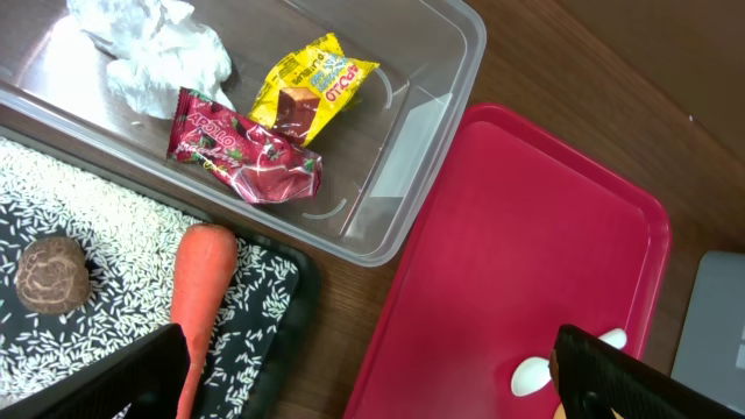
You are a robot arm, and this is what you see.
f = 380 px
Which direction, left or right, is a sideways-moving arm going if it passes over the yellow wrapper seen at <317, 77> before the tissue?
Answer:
left
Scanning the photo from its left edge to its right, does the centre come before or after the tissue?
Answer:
after
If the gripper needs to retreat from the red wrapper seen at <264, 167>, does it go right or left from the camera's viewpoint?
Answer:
right
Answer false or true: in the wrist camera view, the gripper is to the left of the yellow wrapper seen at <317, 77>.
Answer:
false
